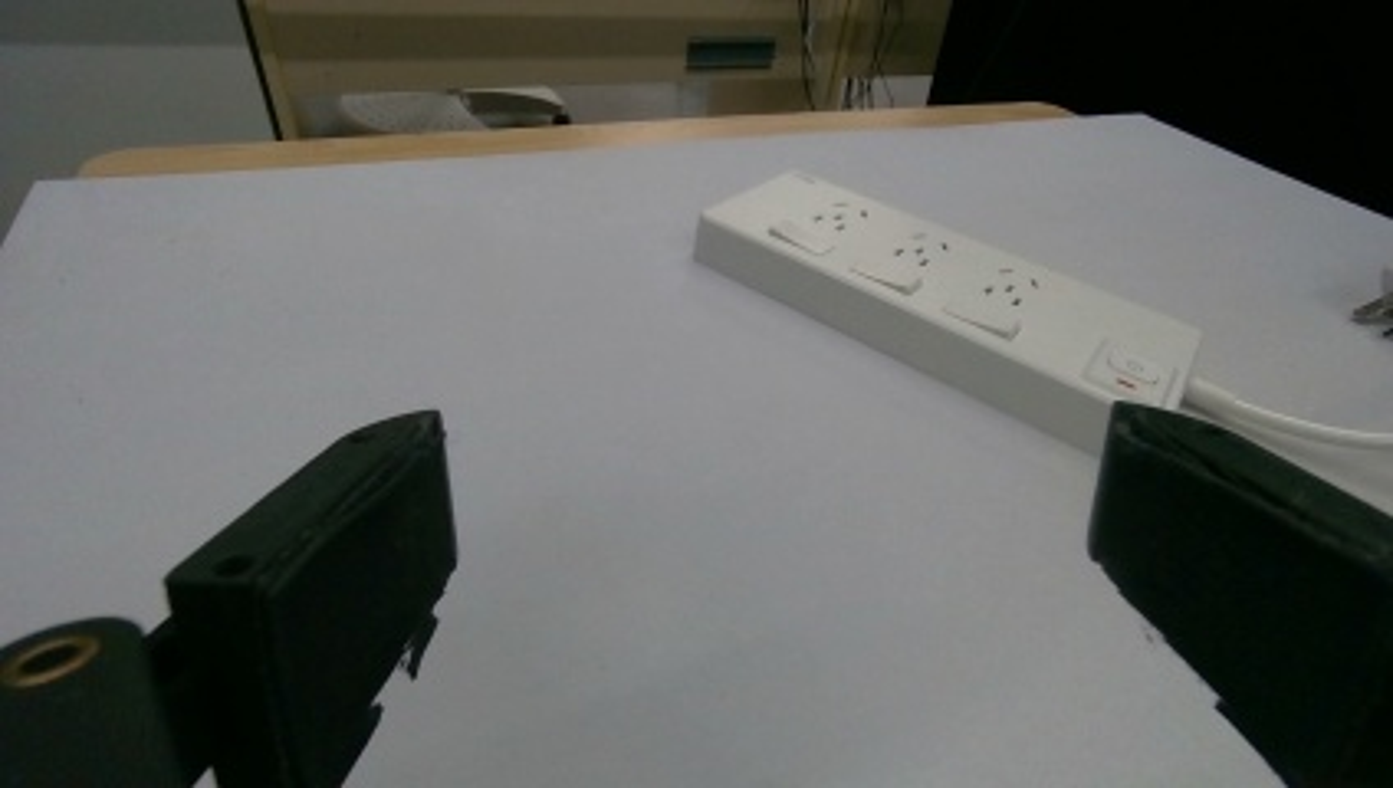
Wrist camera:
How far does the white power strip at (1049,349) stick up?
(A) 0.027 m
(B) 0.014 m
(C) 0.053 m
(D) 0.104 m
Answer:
A
